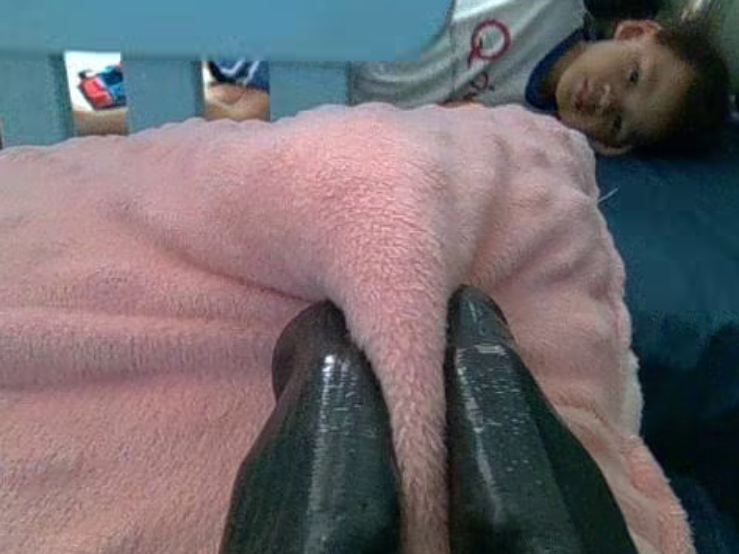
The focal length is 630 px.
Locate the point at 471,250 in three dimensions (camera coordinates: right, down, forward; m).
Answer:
(0.016, -0.004, 0.104)

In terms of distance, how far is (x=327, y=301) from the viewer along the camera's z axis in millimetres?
83

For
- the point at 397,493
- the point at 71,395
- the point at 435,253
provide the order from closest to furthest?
the point at 397,493 < the point at 435,253 < the point at 71,395

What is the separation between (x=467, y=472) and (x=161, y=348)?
6.4 cm

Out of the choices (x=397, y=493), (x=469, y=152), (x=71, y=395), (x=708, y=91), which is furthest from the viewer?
(x=708, y=91)

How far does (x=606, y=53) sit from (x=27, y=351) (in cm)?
77.4

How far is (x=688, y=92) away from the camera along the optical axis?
2.310ft

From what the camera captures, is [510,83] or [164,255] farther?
[510,83]

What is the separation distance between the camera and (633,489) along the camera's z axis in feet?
0.373

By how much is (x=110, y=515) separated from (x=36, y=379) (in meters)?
0.030

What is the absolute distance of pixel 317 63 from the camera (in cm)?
32.3

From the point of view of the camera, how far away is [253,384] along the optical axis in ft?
0.341

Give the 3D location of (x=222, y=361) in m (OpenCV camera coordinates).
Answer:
(-0.025, 0.014, 0.106)

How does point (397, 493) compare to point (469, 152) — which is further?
point (469, 152)

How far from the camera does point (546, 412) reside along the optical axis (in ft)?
0.218

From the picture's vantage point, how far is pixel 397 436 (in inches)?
2.61

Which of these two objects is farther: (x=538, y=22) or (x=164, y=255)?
(x=538, y=22)

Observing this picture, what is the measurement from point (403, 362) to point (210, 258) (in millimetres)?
55

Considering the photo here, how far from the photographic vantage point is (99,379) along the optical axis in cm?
10.5

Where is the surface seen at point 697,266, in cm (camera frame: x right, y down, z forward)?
(28.9, -1.0, 57.0)

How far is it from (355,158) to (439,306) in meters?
0.033

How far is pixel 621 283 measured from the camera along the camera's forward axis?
14.5cm

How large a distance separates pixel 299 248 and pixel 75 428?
0.047m
